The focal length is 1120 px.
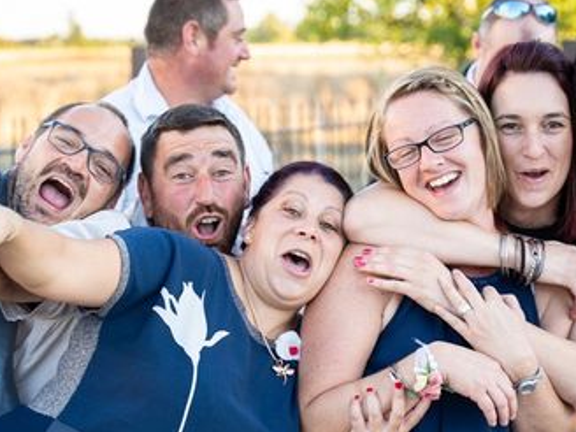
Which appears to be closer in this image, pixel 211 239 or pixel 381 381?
pixel 381 381

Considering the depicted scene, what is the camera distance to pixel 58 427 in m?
2.35

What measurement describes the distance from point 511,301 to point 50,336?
3.67 feet

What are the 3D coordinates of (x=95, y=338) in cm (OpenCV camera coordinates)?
(-42, 27, 242)

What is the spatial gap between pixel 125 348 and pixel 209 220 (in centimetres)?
71

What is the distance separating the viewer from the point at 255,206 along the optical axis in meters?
2.76

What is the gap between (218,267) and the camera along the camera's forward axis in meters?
2.58

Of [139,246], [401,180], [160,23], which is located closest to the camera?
[139,246]

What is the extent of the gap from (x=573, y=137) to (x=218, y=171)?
944 mm

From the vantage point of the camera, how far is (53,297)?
2236mm

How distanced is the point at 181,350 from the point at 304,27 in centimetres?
1348

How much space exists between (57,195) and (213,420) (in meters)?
0.91

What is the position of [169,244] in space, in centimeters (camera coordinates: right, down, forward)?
(-26, 6, 246)

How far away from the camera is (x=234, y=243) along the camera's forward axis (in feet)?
10.1

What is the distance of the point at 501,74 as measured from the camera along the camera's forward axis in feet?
9.83

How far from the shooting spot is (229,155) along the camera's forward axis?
3073 mm

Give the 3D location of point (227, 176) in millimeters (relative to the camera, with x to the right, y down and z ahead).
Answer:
(-164, -106, 3050)

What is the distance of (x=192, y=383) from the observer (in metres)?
2.39

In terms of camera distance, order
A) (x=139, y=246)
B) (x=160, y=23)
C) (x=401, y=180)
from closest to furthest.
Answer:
(x=139, y=246) < (x=401, y=180) < (x=160, y=23)

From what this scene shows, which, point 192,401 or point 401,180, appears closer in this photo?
point 192,401

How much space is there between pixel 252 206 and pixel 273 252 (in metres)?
0.20

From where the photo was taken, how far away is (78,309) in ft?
8.09

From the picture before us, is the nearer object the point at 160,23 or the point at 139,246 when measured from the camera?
the point at 139,246
